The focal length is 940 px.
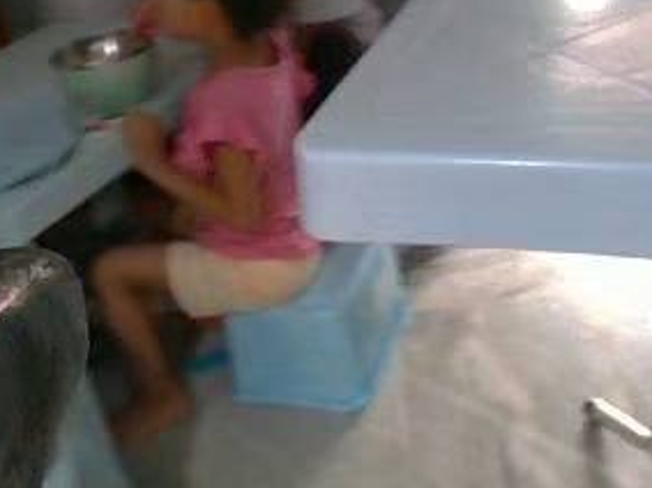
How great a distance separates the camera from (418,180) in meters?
0.367

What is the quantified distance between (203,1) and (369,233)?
2.726 feet

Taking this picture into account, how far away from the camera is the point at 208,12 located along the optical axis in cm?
114.5

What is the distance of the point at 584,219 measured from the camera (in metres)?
0.348

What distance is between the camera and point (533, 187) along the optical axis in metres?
0.352

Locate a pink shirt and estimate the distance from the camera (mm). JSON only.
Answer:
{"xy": [226, 120], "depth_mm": 1152}

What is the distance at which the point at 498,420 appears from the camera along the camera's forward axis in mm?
1267

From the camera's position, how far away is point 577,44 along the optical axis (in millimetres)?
463

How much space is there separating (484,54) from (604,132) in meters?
0.121

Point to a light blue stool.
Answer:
(319, 330)

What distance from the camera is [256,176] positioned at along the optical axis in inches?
46.29

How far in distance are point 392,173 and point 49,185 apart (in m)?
0.781

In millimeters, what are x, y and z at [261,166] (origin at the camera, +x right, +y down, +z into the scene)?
(-81, -98, 1183)

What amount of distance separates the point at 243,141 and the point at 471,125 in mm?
785

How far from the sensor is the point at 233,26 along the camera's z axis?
116.0 centimetres

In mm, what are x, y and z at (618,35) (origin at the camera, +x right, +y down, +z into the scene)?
(147, -105, 470)
